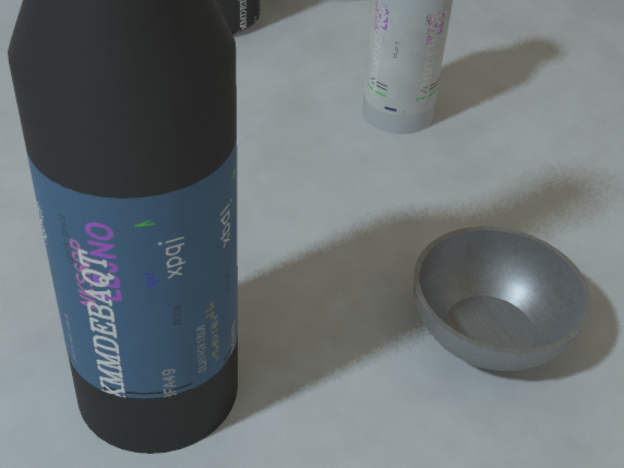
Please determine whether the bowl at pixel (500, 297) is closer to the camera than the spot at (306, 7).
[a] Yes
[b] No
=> [a] Yes
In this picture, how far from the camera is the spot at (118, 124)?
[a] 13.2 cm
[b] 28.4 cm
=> [b] 28.4 cm
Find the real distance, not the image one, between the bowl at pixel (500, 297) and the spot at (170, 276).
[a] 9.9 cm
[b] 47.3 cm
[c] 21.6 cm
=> [c] 21.6 cm
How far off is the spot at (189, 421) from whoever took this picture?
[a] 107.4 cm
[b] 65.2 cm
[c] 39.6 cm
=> [c] 39.6 cm
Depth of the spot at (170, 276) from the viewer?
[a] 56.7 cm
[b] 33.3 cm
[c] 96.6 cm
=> [b] 33.3 cm
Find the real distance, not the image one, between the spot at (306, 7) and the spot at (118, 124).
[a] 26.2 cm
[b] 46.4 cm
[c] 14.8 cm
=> [b] 46.4 cm
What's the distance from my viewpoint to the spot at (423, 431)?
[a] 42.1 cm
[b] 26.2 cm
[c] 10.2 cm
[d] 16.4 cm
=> [a] 42.1 cm
